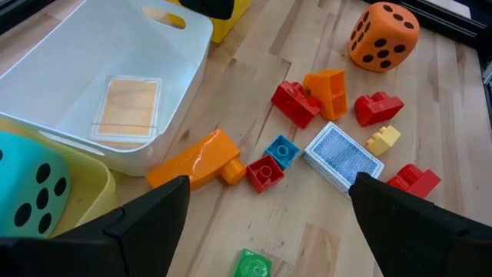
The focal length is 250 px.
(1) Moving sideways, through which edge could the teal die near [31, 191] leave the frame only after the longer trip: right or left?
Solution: right
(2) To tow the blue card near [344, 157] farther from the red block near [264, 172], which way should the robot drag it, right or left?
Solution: right
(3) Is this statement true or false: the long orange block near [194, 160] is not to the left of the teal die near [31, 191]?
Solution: true
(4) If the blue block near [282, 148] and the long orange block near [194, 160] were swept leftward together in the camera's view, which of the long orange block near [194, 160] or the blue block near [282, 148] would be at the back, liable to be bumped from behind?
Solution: the blue block
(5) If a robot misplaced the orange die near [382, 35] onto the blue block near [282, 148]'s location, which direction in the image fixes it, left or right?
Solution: right
